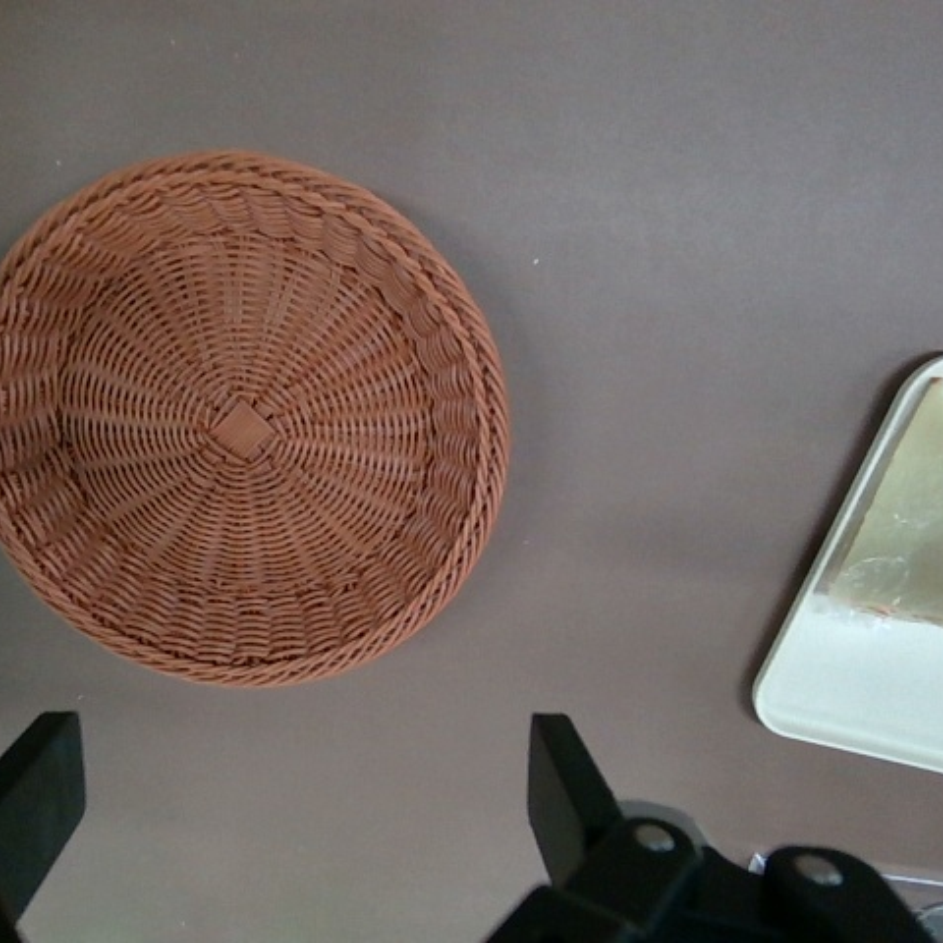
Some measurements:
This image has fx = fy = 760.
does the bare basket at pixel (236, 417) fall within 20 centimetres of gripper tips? no
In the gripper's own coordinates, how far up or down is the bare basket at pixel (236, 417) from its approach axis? up by 4.2 centimetres
